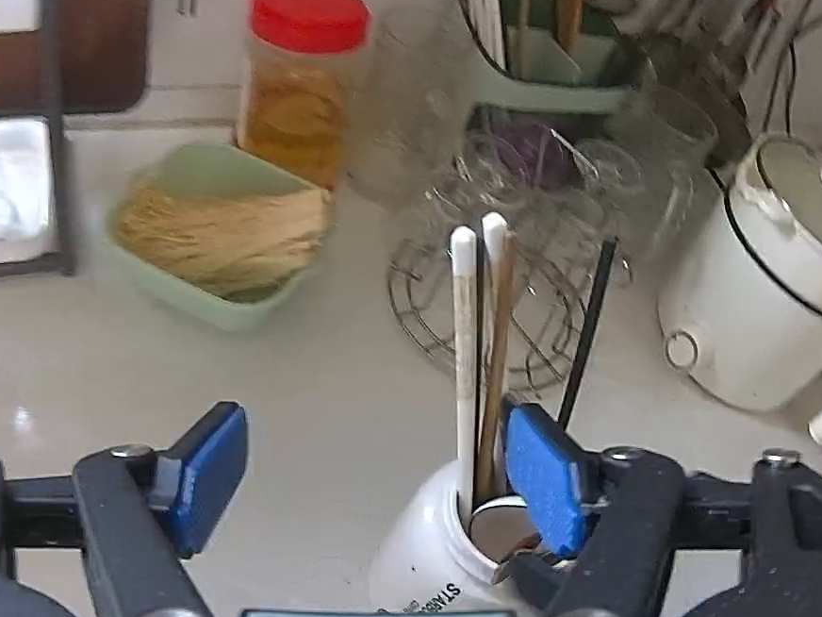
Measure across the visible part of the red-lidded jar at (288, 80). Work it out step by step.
True size: about 8.4 cm
Endpoints: (247, 76), (355, 88)
Size in the image = sqrt((355 - 247)^2 + (88 - 76)^2) = 109 px
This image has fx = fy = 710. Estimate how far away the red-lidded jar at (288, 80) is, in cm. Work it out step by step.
Depth = focal length * true size / size in the image = 710 * 8.4 / 109 = 54.7 cm
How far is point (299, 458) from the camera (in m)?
0.435
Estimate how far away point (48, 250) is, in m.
0.475
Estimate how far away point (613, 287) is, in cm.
62.4
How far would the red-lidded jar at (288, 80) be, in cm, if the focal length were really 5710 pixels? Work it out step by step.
Depth = focal length * true size / size in the image = 5710 * 8.4 / 109 = 440.0 cm
